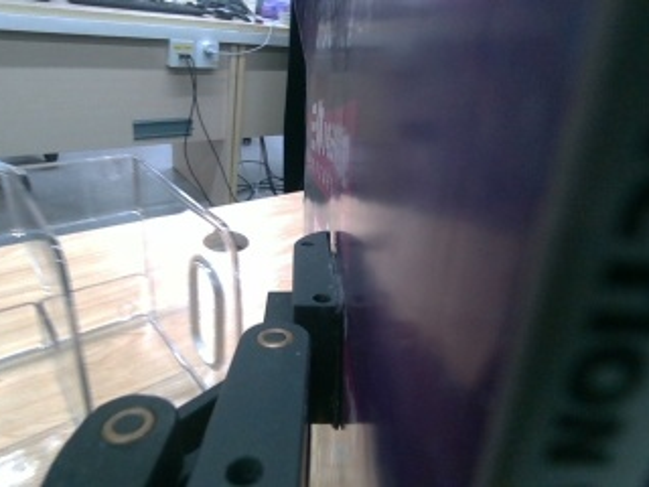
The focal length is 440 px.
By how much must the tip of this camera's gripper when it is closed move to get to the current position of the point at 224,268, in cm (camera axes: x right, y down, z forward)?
(-6.0, 0.6, 12.7)

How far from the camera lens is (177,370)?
32.5 cm

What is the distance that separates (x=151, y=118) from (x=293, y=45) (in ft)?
1.79

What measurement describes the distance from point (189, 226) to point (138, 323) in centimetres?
14.5

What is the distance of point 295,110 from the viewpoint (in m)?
1.59

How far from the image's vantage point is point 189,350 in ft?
1.14

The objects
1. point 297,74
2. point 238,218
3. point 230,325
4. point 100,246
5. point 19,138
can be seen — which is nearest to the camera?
point 230,325

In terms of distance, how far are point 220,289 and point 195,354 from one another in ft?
0.40

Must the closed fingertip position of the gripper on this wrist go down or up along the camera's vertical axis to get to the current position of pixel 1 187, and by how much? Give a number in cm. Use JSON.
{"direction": "up", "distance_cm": 4.2}

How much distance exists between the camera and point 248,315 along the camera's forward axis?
0.39 metres

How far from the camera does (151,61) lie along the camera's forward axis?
1385 mm

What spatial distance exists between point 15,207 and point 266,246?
0.27 meters

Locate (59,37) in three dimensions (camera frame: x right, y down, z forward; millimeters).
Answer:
(-745, -580, 1194)

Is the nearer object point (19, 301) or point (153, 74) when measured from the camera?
point (19, 301)

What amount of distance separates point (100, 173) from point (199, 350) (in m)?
0.14

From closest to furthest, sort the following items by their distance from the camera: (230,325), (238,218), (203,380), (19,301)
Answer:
(230,325) < (203,380) < (19,301) < (238,218)

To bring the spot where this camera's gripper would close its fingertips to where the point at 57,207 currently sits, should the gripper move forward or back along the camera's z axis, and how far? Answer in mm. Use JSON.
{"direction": "forward", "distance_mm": 175}

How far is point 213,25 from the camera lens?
1.48 meters

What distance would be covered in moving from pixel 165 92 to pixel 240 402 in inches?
62.56

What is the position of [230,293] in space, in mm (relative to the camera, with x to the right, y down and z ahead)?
(-52, 27, 242)

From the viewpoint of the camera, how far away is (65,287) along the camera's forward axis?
197 millimetres

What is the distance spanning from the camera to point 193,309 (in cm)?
28.7

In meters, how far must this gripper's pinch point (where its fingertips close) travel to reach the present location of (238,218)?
0.45

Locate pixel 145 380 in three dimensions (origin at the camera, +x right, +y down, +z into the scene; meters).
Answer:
(-0.131, 0.100, 0.313)

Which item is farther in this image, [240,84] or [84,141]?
[240,84]

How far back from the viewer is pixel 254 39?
1.59 meters

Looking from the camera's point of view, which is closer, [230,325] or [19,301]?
[230,325]
